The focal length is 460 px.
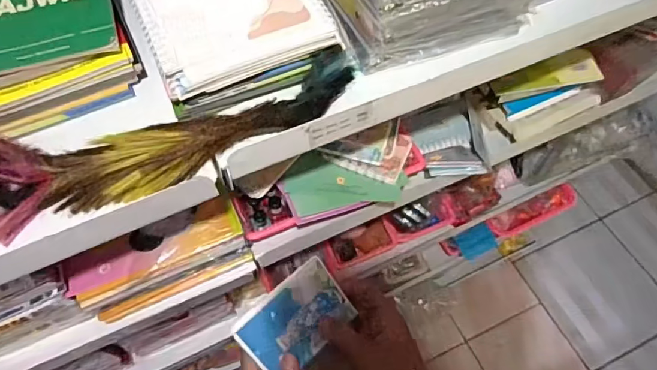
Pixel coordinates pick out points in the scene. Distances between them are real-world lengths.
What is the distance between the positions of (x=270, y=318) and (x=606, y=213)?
193.2 centimetres

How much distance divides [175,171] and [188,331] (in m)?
0.55

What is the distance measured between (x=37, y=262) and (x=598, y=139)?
41.97 inches

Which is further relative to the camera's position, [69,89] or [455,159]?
[455,159]

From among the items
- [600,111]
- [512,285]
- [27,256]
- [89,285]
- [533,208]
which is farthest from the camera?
[512,285]

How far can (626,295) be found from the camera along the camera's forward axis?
167.1 cm

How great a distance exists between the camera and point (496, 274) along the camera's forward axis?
1625mm

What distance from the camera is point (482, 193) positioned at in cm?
94.8

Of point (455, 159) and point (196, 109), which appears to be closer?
point (196, 109)

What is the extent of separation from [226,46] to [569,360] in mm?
1623

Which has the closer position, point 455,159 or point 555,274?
point 455,159

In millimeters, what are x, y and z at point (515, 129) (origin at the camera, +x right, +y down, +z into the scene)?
(280, -83, 704)

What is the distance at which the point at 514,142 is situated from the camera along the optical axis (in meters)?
0.71

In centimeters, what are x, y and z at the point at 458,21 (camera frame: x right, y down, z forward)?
(12.8, -16.2, 46.0)

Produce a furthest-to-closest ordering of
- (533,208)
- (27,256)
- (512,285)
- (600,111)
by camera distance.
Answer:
(512,285) > (533,208) > (600,111) > (27,256)

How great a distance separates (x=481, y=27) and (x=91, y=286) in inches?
20.27

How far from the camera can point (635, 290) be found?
167.4 centimetres

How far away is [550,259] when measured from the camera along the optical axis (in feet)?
5.60

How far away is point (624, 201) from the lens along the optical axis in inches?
75.10

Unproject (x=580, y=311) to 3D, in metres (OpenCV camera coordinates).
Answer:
(0.864, 0.435, 1.636)

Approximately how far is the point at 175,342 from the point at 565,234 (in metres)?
1.52

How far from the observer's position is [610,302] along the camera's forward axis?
5.443ft

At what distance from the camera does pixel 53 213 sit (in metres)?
0.39
